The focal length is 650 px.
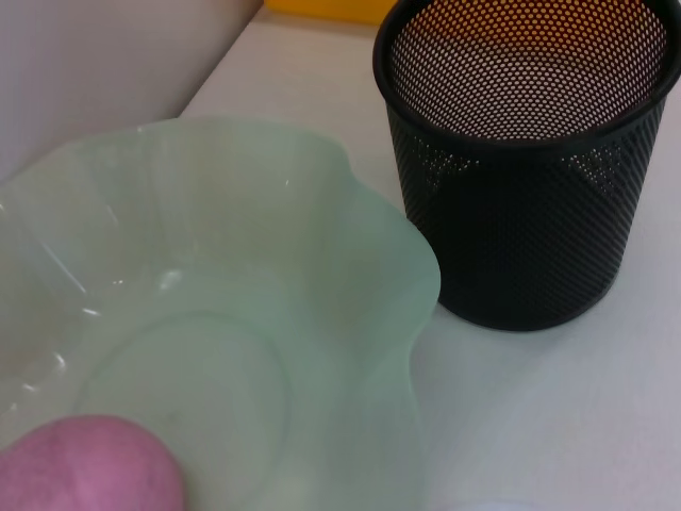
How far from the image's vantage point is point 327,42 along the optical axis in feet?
1.19

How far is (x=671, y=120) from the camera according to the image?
28.3 cm

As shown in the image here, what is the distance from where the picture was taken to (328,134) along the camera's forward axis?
32.3 centimetres

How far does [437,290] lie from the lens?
203 millimetres

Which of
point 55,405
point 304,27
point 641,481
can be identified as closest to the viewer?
point 641,481

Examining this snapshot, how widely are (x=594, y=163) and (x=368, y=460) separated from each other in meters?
0.12

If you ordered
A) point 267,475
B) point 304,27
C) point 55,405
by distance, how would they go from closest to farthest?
1. point 267,475
2. point 55,405
3. point 304,27

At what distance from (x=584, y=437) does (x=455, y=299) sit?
0.06m

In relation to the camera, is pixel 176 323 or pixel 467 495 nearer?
pixel 467 495

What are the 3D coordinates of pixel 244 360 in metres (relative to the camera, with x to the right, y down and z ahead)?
(-0.035, 0.041, 0.260)

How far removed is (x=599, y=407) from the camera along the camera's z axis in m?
0.22

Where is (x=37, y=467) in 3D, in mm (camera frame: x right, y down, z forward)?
(-85, 60, 188)

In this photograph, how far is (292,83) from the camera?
35.0cm

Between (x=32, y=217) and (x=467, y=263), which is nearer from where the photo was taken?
(x=467, y=263)

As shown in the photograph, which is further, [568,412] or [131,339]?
[131,339]

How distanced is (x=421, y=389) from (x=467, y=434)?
0.02m

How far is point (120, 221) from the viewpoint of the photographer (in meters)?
0.28

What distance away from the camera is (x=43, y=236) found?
26.9 centimetres

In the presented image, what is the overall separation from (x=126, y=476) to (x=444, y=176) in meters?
0.13

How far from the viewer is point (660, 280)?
0.24 metres

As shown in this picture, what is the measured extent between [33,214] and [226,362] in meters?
0.10

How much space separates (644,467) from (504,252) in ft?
0.27

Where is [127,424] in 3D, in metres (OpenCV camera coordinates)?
(-0.065, 0.053, 0.207)
